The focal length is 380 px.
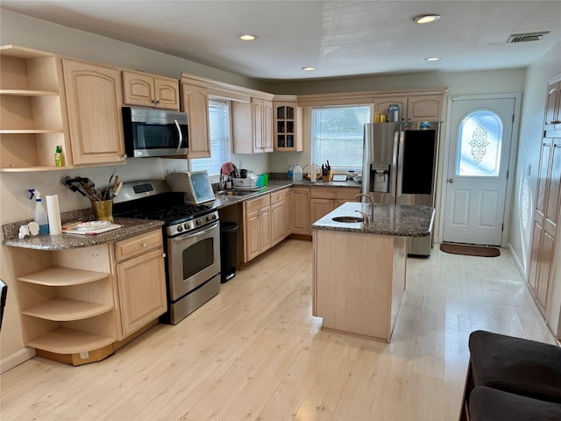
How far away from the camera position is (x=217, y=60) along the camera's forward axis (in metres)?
4.13

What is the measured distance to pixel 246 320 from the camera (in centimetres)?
323

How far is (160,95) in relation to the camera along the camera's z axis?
329 centimetres

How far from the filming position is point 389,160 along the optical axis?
189 inches

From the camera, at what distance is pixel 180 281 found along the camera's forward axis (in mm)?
3168

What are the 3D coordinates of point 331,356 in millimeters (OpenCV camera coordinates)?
(367, 1043, 2684)

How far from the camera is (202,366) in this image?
2.58 meters

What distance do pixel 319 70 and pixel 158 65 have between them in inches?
80.3

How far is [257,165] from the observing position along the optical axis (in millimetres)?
5801

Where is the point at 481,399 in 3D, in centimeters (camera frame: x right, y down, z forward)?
(80, 76, 150)

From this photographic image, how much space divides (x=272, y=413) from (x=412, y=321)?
160cm

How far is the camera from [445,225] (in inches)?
216

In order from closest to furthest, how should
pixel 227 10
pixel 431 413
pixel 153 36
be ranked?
pixel 431 413, pixel 227 10, pixel 153 36

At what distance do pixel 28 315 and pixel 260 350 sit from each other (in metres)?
1.65

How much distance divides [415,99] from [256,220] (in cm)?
261

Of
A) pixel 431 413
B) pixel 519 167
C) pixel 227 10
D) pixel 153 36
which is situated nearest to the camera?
pixel 431 413

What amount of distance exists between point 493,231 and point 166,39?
15.8ft

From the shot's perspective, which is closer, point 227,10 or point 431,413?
point 431,413

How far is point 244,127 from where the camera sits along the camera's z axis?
502 centimetres

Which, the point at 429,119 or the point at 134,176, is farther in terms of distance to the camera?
the point at 429,119

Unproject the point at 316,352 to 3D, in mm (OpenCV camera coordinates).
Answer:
(259, 1033, 2740)

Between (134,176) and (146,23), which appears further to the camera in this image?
(134,176)

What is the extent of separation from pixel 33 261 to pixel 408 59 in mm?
4045
